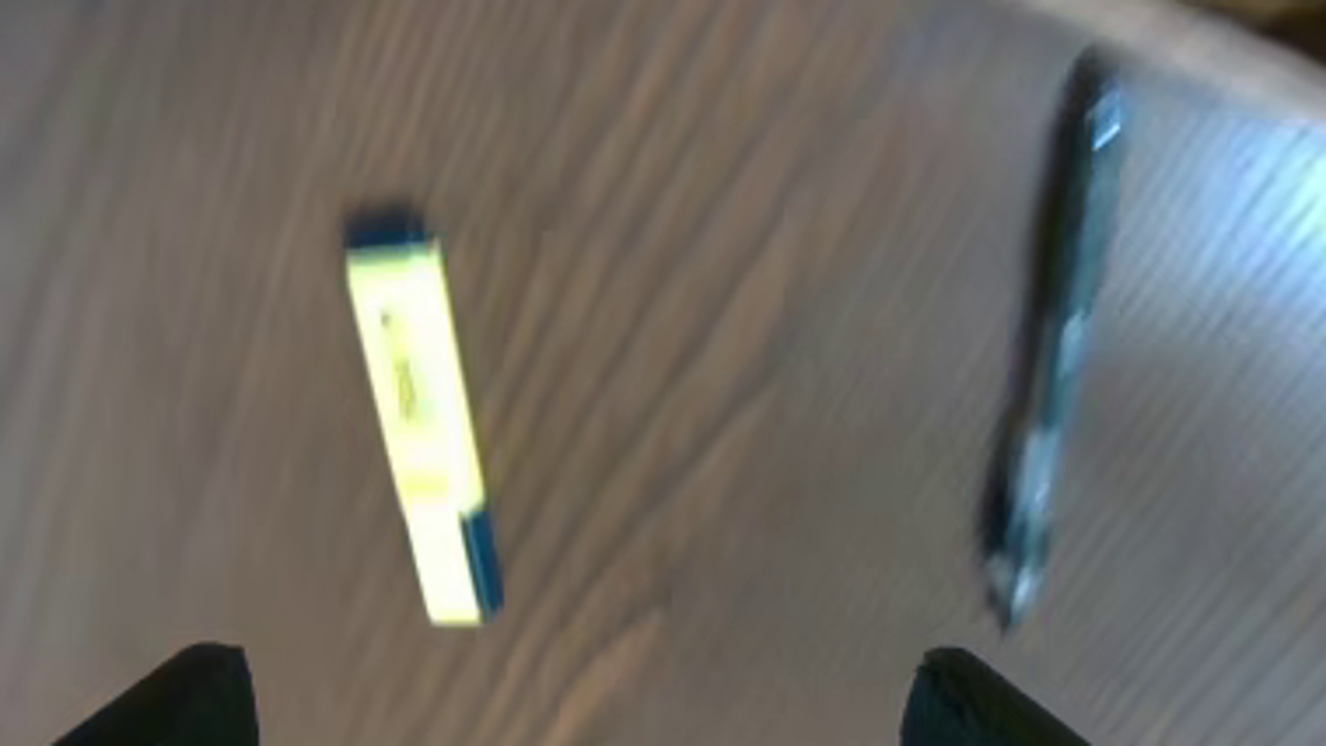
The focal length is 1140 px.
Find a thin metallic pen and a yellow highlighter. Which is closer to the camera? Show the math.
Thin metallic pen: at (1093, 120), depth ≈ 25.2 cm
Yellow highlighter: at (400, 299), depth ≈ 29.8 cm
Compare the depths: 25.2 < 29.8
Answer: thin metallic pen
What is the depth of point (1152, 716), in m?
0.294
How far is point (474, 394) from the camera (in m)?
0.317
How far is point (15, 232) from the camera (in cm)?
34.0
